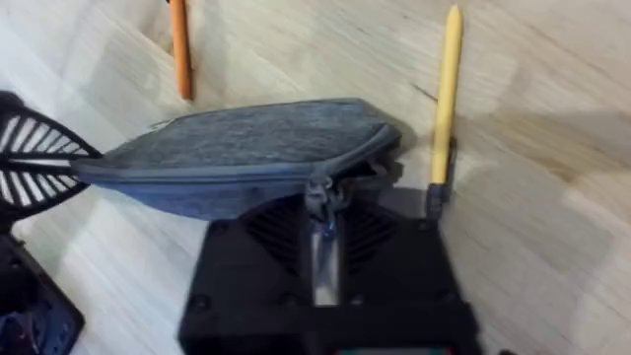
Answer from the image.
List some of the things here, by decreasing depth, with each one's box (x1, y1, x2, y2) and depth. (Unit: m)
- orange pen: [170, 0, 192, 100], 0.303 m
- yellow pen: [426, 5, 463, 219], 0.234 m

